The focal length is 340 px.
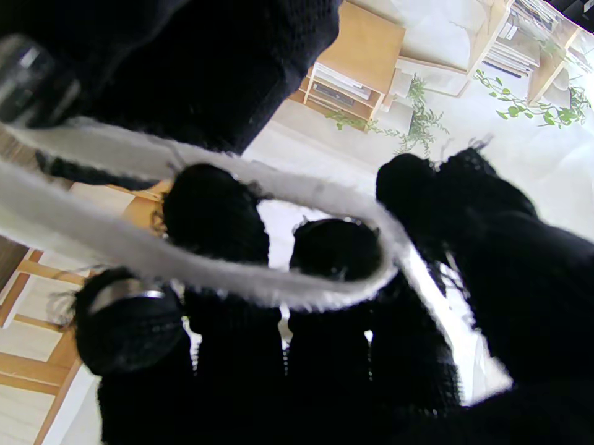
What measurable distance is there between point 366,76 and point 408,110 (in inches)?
3.66

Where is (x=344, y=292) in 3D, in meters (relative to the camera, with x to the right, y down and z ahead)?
(0.012, 0.018, 0.086)

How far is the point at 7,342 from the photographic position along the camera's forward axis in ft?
0.975

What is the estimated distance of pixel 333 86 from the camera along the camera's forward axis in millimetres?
582

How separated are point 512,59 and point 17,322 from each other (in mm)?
861

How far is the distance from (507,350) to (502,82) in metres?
0.735

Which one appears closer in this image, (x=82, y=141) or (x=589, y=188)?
(x=82, y=141)

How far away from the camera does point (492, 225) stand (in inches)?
2.57

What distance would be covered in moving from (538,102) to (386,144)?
0.334 metres

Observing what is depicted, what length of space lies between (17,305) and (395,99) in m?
0.596

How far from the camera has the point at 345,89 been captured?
0.587 m

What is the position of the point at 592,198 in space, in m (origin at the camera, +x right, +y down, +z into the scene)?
(0.532, -0.043, 0.614)

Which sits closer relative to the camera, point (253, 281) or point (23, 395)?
point (253, 281)

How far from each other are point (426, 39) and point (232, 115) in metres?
0.655

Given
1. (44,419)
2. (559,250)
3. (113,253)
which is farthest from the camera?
(44,419)

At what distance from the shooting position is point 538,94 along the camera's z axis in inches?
25.49

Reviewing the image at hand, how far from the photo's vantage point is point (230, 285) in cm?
8.0

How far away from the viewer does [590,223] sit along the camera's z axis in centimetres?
60.9

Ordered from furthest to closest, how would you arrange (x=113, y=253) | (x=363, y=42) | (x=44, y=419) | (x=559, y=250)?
(x=363, y=42), (x=44, y=419), (x=113, y=253), (x=559, y=250)

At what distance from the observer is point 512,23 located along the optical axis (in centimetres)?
67.4

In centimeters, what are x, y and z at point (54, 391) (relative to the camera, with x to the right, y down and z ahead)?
(-21.7, 15.1, 29.2)

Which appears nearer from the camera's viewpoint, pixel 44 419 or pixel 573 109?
pixel 44 419

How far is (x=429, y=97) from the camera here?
614 millimetres
